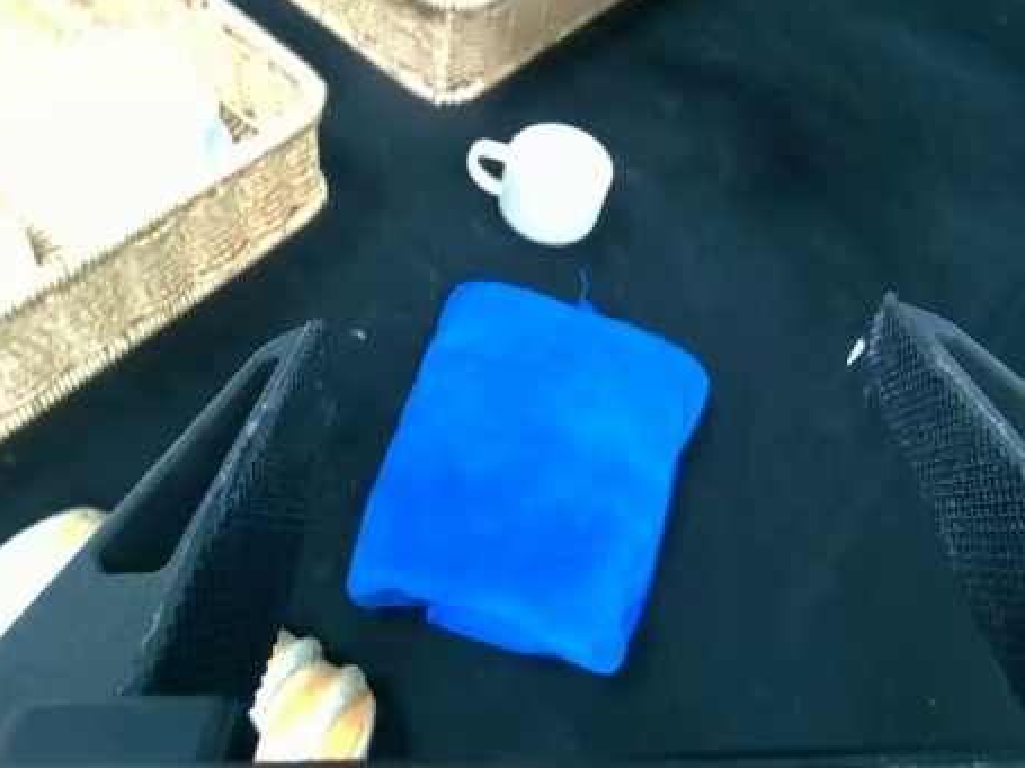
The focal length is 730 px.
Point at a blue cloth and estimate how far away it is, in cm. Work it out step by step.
Pixel: (537, 474)
Endpoints: (397, 432), (665, 513)
Apparent size = √((665 - 397)² + (513 - 432)²) = 280 px
True size ≈ 11.4 cm
Distance = focal length · true size / apparent size = 730 · 11.4 / 280 = 29.7 cm
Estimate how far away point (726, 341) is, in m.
0.384
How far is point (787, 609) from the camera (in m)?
0.314
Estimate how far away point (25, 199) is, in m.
0.328
